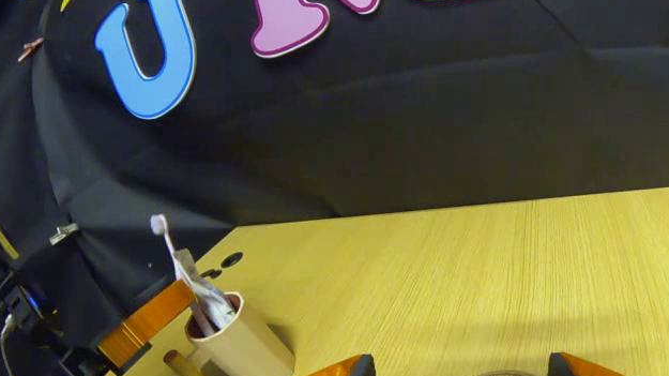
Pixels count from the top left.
whats closer to the camera the surface at 254,144 or the beige cup @ 245,345 The beige cup @ 245,345, it seems.
In this picture, how far from the camera is the surface at 374,297 in centimeters? Roughly is fine. It's roughly 39cm from the lens.
Could you estimate how far the surface at 298,114 is from the camera in centimeters? Roughly is fine. That's 49cm.
So how far away from us is the surface at 468,183 in this picture in centimeters? Roughly is fine. About 47cm.
Estimate the distance that separates the surface at 468,183 and the beige cup @ 245,345. I need it in centimeters. Roughly is fine. I get 38cm.
Give me the depth of the surface at 222,271. I need it in centimeters. Roughly is fine. It's about 63cm away.
Verify: the surface at 640,194 has smaller depth from the camera than the surface at 195,174. Yes or no? yes
